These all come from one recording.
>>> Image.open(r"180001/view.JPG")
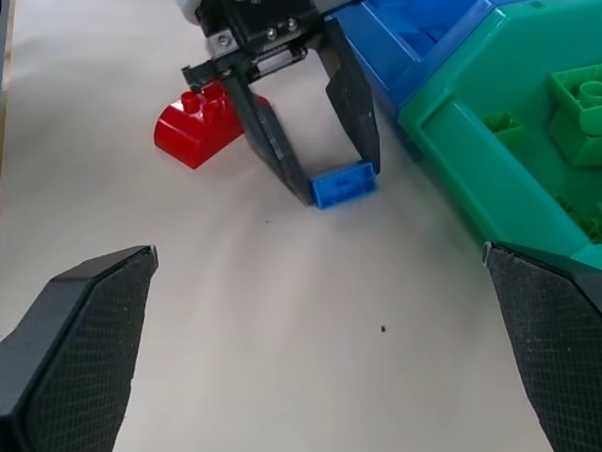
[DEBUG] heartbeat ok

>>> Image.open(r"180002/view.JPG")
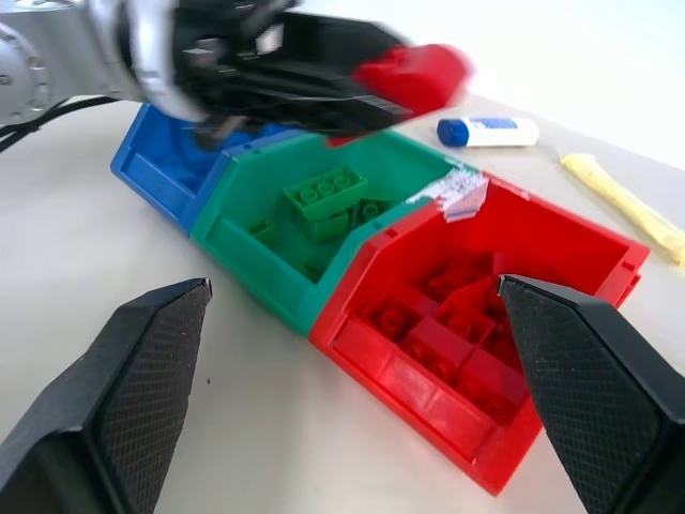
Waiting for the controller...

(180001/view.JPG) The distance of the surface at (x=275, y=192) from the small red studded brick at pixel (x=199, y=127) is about 5 cm.
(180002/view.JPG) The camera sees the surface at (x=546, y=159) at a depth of 50 cm.
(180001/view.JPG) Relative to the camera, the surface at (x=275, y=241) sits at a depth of 22 cm.
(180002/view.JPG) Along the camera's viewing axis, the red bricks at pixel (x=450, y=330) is 23 cm out.
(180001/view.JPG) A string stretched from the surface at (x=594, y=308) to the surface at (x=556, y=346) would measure 1 cm.
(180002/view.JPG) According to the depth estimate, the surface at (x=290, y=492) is 20 cm from the camera.
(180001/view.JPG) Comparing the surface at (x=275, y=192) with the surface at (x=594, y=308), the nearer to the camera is the surface at (x=594, y=308).
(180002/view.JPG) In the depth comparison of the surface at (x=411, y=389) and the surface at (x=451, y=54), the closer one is the surface at (x=451, y=54).
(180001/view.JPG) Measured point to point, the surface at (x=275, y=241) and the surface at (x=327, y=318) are 4 cm apart.
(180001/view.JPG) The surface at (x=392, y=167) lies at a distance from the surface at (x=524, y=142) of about 7 cm.
